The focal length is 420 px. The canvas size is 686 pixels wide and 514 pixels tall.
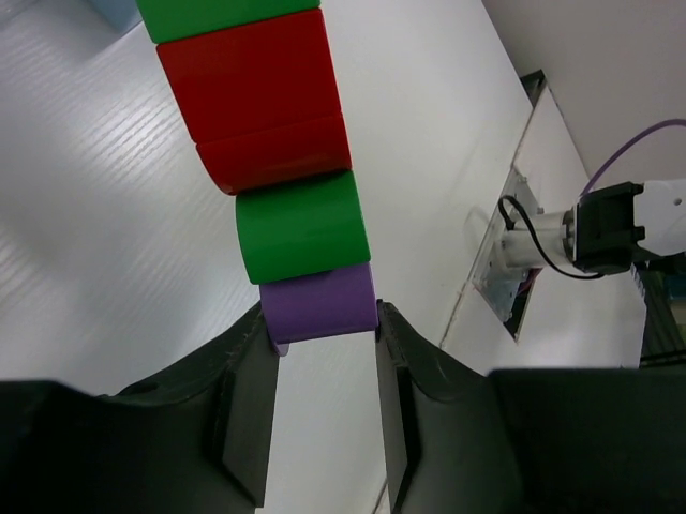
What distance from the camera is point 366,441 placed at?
1.184 feet

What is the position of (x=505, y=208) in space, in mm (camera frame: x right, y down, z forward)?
(205, -64, 542)

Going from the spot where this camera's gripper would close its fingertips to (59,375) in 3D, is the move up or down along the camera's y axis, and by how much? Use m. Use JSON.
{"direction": "down", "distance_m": 0.044}

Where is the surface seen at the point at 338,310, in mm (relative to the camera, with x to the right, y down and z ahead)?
(-2, 15, 117)

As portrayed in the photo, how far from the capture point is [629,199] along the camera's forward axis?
1.359ft

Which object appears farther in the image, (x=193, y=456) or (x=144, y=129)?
(x=144, y=129)

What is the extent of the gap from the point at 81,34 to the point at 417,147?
0.30 m

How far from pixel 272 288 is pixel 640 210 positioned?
424 millimetres

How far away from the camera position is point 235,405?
0.08 meters

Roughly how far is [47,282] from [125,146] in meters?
0.09

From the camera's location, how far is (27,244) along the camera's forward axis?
0.22 metres

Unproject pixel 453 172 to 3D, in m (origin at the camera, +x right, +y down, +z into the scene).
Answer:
(0.123, -0.098, 0.485)

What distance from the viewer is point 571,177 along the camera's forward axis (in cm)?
70.8

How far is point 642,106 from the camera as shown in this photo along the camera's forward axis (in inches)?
24.66

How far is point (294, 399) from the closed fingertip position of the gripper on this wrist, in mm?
192

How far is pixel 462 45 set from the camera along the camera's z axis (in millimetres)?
522

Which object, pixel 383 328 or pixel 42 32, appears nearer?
pixel 383 328

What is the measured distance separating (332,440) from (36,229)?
9.91 inches

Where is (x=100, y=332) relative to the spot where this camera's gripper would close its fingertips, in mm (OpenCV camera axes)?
(-132, 24, 86)

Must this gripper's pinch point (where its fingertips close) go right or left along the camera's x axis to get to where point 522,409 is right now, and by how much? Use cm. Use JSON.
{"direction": "right", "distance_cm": 2.1}

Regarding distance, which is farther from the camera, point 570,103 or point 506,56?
point 570,103

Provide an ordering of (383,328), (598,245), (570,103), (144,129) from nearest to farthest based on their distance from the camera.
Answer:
(383,328)
(144,129)
(598,245)
(570,103)

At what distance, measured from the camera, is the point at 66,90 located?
234 millimetres

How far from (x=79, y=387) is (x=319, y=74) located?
8.97 inches

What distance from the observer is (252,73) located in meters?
0.08

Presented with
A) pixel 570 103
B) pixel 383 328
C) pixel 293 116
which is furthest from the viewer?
pixel 570 103

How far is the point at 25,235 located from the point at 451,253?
1.246 ft
